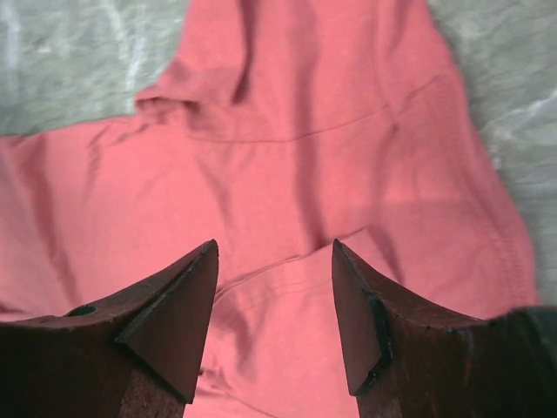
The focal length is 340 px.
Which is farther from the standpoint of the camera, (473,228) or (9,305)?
(9,305)

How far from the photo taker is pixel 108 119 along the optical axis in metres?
0.286

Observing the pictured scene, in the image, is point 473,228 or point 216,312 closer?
point 473,228

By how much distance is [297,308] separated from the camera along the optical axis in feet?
0.838

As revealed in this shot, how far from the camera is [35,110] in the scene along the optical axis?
32.4 cm

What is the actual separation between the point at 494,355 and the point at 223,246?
0.244 metres

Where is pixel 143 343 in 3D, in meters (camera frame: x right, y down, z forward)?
(-0.030, 0.029, 0.072)

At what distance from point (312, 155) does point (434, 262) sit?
100mm

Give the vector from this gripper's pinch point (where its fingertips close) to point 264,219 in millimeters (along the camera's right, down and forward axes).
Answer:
(-10, -9, 98)

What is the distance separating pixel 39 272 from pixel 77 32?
27.8 centimetres

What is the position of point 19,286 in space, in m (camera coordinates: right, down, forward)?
(-0.338, 0.101, 0.429)

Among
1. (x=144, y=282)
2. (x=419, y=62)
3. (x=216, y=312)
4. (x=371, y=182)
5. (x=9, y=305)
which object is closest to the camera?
(x=144, y=282)

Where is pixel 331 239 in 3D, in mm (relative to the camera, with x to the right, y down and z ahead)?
(30, 22, 230)

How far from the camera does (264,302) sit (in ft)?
0.873

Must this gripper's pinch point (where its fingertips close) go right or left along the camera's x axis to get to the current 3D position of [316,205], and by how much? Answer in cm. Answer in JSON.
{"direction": "right", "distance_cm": 2.6}

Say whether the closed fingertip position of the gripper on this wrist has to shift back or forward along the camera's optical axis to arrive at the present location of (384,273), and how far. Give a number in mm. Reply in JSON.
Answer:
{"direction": "forward", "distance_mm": 69}

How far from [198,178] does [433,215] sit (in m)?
0.168

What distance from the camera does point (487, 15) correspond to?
164 millimetres

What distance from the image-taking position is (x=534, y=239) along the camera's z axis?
0.593 feet

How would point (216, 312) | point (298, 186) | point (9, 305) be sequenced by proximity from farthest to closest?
point (9, 305), point (216, 312), point (298, 186)

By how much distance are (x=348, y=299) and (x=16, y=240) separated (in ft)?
1.487

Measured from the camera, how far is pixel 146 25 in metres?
0.247

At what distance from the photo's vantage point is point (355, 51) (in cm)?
19.3

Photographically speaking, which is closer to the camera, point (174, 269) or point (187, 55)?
point (174, 269)

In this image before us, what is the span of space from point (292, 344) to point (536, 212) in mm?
187

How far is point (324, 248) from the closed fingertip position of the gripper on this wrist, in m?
0.089

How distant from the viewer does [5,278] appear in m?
0.438
